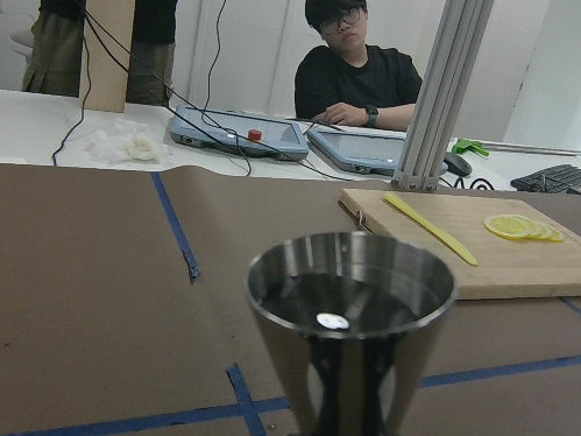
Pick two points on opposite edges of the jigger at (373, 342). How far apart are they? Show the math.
Real size ≈ 4.7 cm
Opposite edges: (264, 342), (433, 342)
Size in pixels = 433 - 264 = 169 px
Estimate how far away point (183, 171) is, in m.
0.695
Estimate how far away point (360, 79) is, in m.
1.837
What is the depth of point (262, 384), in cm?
37.7
